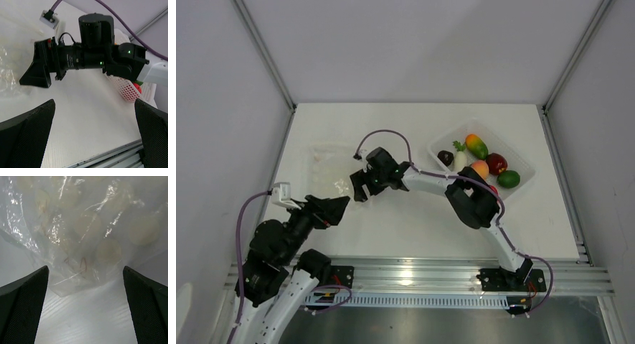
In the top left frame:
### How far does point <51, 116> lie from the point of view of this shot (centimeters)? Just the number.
13.9

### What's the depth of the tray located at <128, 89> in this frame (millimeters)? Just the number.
553

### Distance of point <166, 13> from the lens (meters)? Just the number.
0.855

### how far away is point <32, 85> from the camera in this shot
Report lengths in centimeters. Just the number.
32.8

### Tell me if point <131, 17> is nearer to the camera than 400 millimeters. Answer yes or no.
No

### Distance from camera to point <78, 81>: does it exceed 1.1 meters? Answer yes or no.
No

